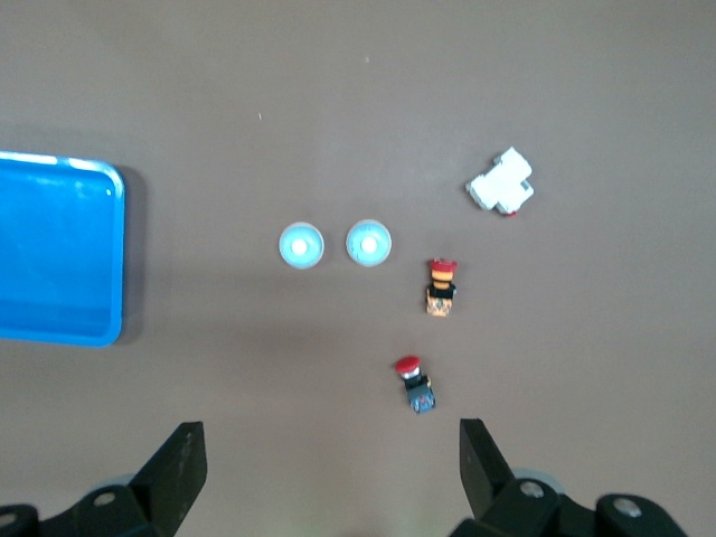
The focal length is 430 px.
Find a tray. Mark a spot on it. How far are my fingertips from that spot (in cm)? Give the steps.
Where the fingertips would meet: at (332, 427), depth: about 16.4 cm
Tray: at (60, 201), depth: about 61.9 cm
Forward = object depth - fingertip depth = 61.9 - 16.4 = 45.5 cm
Right of the fingertips: about -42.2 cm
Down from the fingertips: about -15.9 cm
Straight-line distance = sqrt(forward^2 + right^2 + down^2) = sqrt(45.5^2 + (-42.2)^2 + (-15.9)^2) = 64.1 cm
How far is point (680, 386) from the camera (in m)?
0.652
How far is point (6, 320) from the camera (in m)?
0.635
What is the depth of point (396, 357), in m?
0.651
